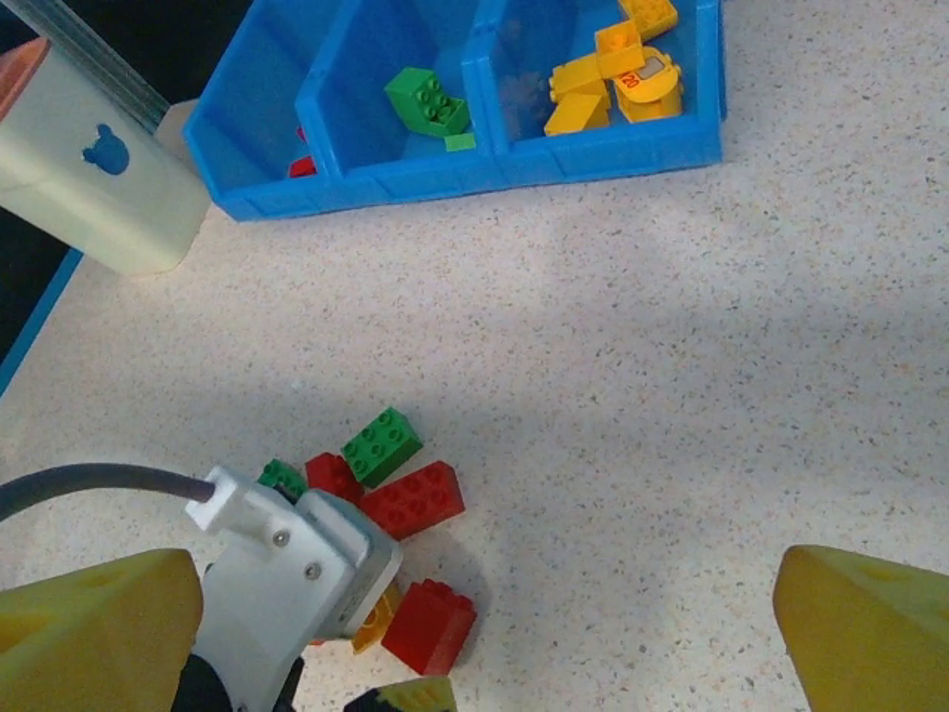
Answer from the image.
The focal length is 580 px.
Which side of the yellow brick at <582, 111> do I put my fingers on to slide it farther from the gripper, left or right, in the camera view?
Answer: left
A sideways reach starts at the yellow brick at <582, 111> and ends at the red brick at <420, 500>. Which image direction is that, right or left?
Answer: left
